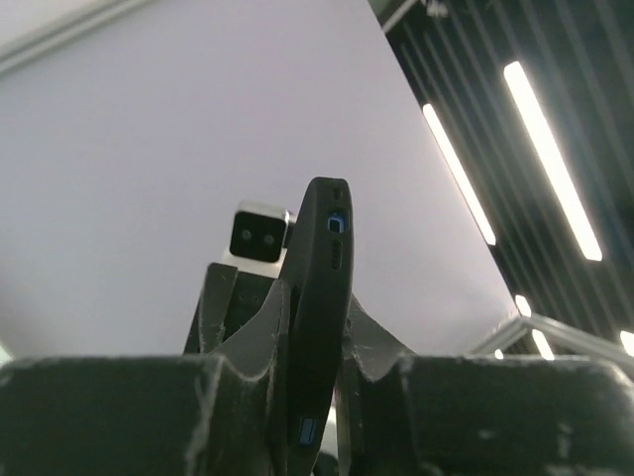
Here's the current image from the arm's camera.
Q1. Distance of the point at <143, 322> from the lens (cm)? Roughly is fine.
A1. Roughly 78 centimetres.

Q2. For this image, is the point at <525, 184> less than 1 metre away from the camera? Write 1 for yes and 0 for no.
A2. 0

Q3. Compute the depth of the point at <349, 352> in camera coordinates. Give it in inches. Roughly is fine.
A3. About 3 inches.

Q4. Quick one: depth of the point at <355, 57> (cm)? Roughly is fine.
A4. Approximately 84 centimetres.

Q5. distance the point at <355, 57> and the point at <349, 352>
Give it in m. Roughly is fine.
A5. It comes to 0.87 metres.

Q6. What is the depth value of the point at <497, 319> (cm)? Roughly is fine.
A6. Somewhere near 97 centimetres.

